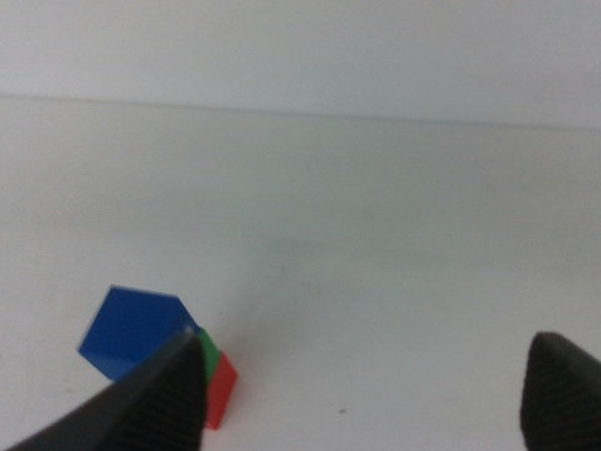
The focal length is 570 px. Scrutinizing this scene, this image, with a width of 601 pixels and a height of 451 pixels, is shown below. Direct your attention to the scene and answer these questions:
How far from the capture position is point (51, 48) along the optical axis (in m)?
0.669

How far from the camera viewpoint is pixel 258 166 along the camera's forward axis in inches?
25.87

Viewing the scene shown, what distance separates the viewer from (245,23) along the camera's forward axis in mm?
590

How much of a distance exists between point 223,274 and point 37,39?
354 mm

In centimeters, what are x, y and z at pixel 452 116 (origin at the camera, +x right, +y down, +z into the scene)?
(17.0, -12.2, 63.2)

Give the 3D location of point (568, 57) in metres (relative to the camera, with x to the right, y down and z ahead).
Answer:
(0.260, -0.163, 0.546)

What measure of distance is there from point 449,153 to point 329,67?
0.165 m

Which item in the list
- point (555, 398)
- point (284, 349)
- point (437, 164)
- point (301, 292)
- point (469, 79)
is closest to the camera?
point (555, 398)

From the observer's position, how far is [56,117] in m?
0.742

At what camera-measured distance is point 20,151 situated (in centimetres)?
70.9

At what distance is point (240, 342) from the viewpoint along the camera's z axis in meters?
0.521

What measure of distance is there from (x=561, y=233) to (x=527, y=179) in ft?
0.249

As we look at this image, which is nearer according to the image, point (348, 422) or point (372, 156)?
point (348, 422)

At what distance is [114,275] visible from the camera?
22.91 inches

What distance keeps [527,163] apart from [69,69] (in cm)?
54.1

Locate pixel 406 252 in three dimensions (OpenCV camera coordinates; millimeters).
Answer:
(106, 27, 563)

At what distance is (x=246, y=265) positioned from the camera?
57.3cm

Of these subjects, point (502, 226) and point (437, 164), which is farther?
point (437, 164)

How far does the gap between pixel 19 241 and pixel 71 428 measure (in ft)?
1.977

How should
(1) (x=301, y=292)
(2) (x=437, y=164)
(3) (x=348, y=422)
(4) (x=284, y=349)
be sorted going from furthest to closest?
(2) (x=437, y=164), (1) (x=301, y=292), (4) (x=284, y=349), (3) (x=348, y=422)

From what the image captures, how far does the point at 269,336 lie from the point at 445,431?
0.564ft

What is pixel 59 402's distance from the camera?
502 millimetres

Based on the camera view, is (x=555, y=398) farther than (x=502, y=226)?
No
